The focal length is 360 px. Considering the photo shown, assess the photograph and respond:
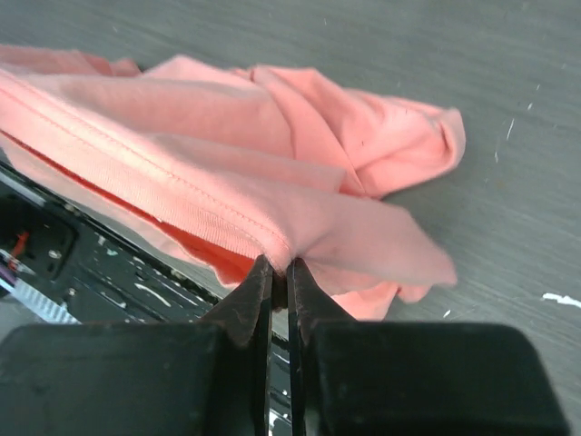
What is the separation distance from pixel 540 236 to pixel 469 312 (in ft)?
0.284

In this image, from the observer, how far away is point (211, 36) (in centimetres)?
39.6

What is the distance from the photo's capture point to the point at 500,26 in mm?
317

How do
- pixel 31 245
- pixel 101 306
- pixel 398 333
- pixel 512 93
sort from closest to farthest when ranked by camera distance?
pixel 398 333
pixel 512 93
pixel 101 306
pixel 31 245

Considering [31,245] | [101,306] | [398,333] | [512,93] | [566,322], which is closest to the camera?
[398,333]

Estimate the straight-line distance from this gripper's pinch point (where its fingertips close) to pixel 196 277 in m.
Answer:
0.254

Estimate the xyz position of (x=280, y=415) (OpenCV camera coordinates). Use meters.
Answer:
(-0.004, 0.189, 0.346)

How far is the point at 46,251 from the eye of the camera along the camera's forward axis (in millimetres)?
430

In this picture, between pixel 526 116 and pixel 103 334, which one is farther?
pixel 526 116

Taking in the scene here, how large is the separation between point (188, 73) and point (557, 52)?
325 mm

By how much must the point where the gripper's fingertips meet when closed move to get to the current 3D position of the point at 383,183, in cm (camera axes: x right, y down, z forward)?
(8.6, -5.1, 15.5)

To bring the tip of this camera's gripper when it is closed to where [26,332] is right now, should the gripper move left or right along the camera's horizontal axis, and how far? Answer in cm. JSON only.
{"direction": "left", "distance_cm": 2.3}

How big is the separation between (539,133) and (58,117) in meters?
0.353

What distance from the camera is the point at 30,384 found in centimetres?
3.1

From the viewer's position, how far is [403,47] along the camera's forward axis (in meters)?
0.339

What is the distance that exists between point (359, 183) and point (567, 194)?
17.5 centimetres

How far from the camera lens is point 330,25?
14.18 inches

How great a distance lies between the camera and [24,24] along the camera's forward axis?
18.76 inches

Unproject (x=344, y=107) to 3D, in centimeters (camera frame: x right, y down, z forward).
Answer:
(5.1, -9.9, 30.9)

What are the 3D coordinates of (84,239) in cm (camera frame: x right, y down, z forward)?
(-24.1, 2.1, 42.4)

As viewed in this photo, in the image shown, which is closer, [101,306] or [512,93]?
[512,93]

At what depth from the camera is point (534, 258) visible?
0.979 feet

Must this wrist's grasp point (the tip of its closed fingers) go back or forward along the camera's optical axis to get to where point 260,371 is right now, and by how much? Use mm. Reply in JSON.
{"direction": "back", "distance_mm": 70}

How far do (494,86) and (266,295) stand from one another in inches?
12.61

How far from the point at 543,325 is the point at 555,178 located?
124 mm

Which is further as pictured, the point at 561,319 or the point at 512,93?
the point at 512,93

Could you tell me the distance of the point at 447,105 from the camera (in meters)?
0.325
